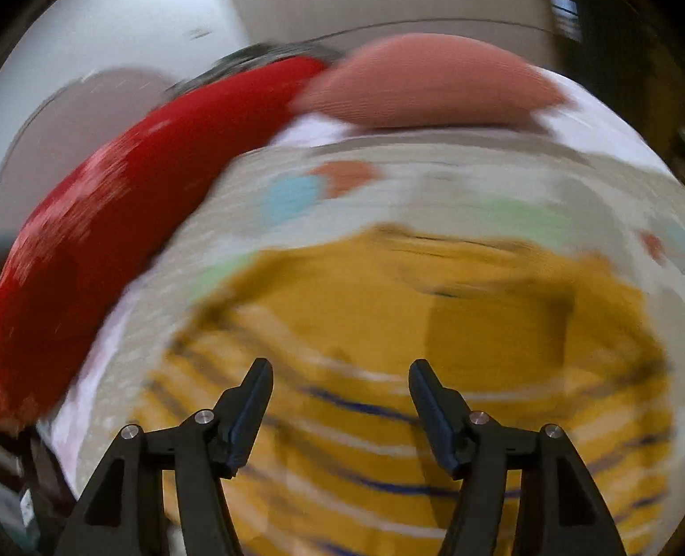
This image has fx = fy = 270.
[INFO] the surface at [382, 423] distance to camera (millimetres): 138
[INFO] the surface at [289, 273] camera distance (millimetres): 230
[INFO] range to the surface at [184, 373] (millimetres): 182
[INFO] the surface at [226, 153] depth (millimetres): 431
